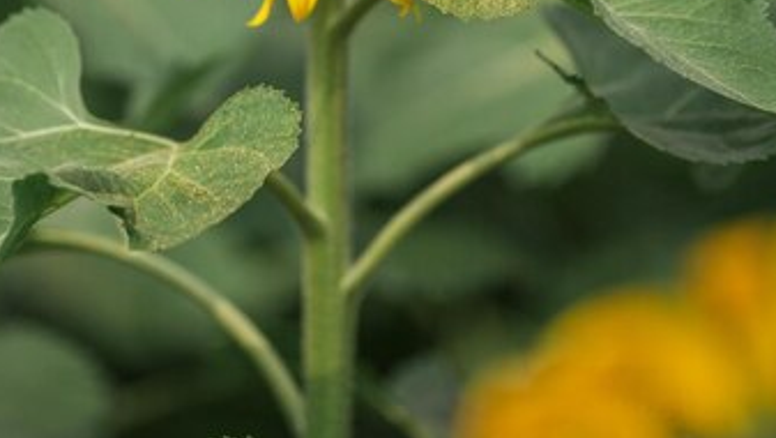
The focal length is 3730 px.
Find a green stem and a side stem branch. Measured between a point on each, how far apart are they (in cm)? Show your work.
Green stem: at (330, 250), depth ≈ 104.3 cm
Side stem branch: at (203, 303), depth ≈ 106.8 cm
Gap across the image ≈ 4.0 cm
Depth gap = 106.8 - 104.3 = 2.5 cm
Straight-line distance = √(gap across the image² + depth gap²) = √(4.0² + 2.5²) = 4.7 cm
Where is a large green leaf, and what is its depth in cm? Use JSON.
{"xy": [627, 1], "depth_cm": 97.7}
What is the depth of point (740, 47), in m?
0.97
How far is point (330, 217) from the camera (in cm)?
104.1
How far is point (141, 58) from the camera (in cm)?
140.6
